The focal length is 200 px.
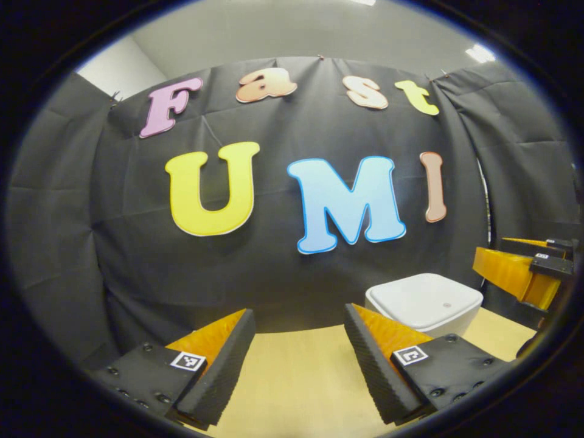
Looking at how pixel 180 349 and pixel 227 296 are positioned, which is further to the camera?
pixel 227 296

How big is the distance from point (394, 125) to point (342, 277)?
75.8 centimetres

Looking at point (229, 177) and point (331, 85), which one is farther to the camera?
point (331, 85)

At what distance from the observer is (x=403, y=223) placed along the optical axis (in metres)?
0.610

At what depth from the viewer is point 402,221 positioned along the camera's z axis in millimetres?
615

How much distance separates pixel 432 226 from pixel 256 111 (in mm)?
913

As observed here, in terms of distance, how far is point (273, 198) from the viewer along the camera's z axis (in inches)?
23.95

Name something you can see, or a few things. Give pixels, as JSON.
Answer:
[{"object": "desktop", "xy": [294, 377]}]

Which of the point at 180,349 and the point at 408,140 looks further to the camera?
the point at 408,140

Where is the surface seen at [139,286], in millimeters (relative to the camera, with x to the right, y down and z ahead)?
(-632, 311, 561)

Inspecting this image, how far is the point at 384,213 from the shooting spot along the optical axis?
1.992ft

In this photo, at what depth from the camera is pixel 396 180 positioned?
61.6 centimetres

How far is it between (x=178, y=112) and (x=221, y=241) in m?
0.772

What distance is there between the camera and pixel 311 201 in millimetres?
607

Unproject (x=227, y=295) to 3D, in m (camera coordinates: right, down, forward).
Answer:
(-0.222, 0.300, 0.589)

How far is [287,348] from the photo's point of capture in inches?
19.73

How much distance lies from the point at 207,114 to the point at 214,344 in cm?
93.9

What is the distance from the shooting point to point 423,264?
628 millimetres
